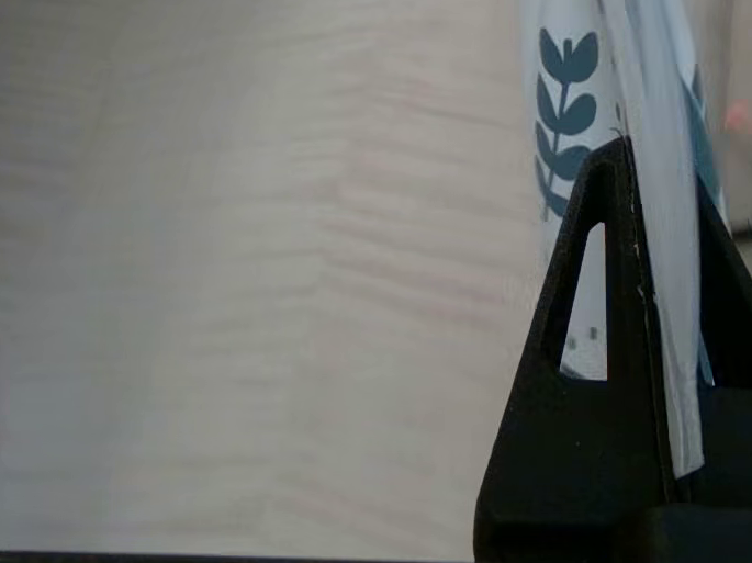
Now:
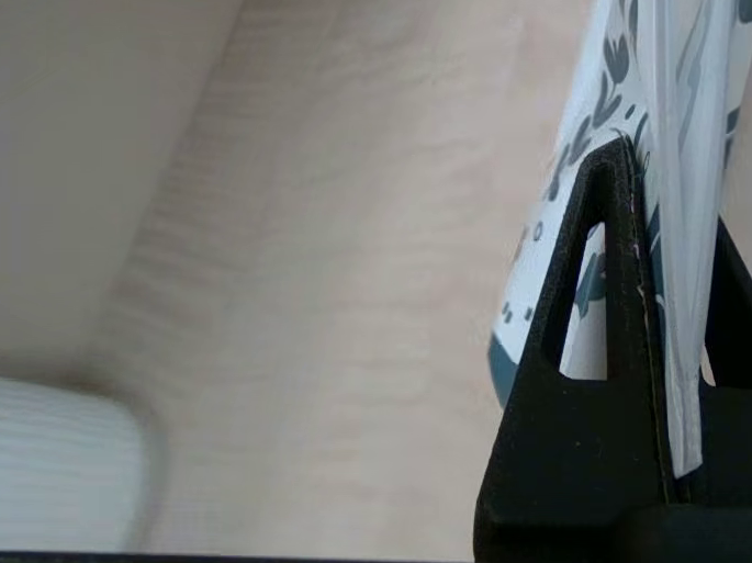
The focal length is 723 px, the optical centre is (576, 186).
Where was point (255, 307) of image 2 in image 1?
[100, 211]
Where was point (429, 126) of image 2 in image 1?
[303, 15]
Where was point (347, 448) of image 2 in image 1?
[236, 346]
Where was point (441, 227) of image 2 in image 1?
[327, 119]
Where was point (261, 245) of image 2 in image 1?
[101, 143]
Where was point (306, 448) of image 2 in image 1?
[185, 351]
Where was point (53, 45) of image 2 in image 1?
out of view
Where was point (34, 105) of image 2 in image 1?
out of view
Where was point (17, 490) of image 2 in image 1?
out of view
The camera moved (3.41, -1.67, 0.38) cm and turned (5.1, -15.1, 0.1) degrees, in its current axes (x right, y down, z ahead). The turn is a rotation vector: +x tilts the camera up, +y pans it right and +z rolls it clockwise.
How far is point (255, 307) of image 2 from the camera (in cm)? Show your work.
In image 1: (100, 211)
Lens distortion: small
Without the rotation = (100, 211) rotated by (-5.1, 15.1, -0.1) degrees = (336, 270)
Shift in x = 336 - 255 = 81 px
Pixels from centre = 336 - 576 = -240 px
Depth = (focal length * move right - pixels from centre * move ahead) / shift = (723 * 3.41 - (-240) * 0.38) / 81 = (2465.43 - (-91.2)) / 81 = 2556.63 / 81 = 31.6 cm
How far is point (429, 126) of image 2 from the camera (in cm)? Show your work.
In image 1: (303, 15)
Lens distortion: small
Without the rotation = (303, 15) rotated by (-5.1, 15.1, -0.1) degrees = (508, 90)
Shift in x = 508 - 429 = 79 px
Pixels from centre = 508 - 576 = -68 px
Depth = (focal length * move right - pixels from centre * move ahead) / shift = (723 * 3.41 - (-68) * 0.38) / 79 = (2465.43 - (-25.84)) / 79 = 2491.27 / 79 = 31.5 cm
